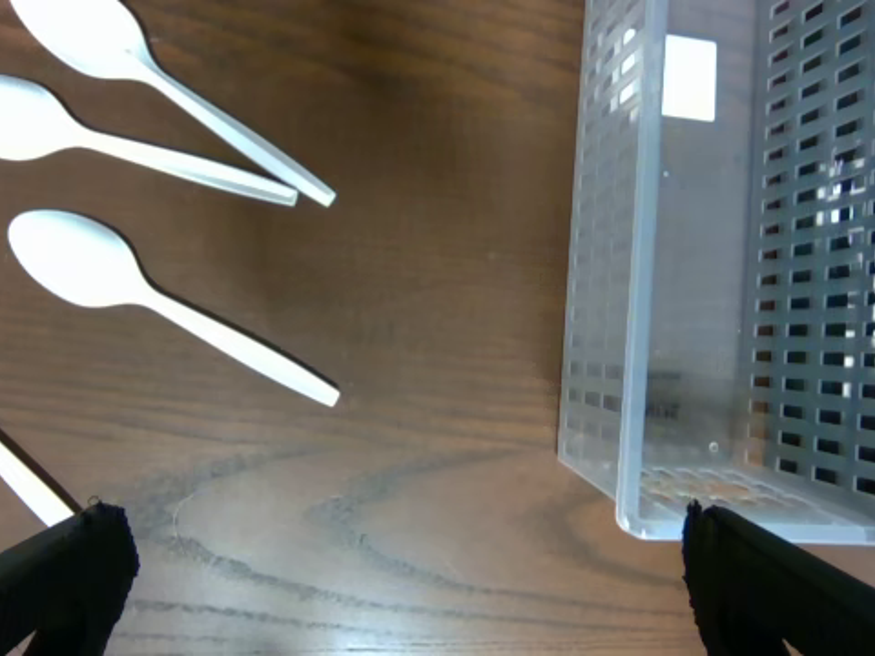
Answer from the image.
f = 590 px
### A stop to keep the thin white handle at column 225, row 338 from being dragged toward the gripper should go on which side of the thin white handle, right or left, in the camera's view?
right

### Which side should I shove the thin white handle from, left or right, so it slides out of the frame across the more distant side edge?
left

